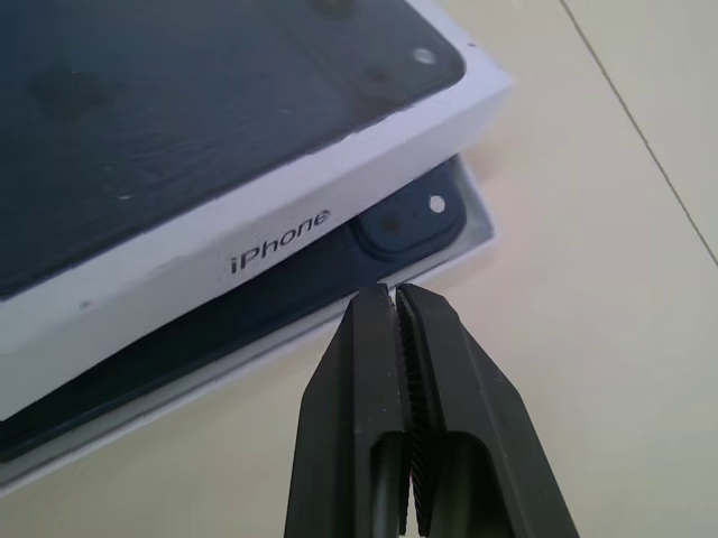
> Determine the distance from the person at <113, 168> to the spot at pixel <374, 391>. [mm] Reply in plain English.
No person in view, so I can't say.
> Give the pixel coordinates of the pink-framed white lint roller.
I can't answer that: there isn't a pink-framed white lint roller in the photo.
> Estimate, in the real 3D scene, the distance from the spot at pixel <288, 172> to the spot at pixel <369, 233>. [mm] Reply in plain English.
The distance of the spot at pixel <288, 172> from the spot at pixel <369, 233> is about 52 mm.
> Can you tell me whether the dark blue phone at <392, 231> or the spot at pixel <307, 122> is closer to the camera? Reply in plain English.
Between the dark blue phone at <392, 231> and the spot at pixel <307, 122>, the one more in the foreground is the spot at pixel <307, 122>.
> So how far is the spot at pixel <355, 254> from the spot at pixel <371, 224>? [mm] Reply in plain English.
As the crow flies, the spot at pixel <355, 254> to the spot at pixel <371, 224> is 12 mm.
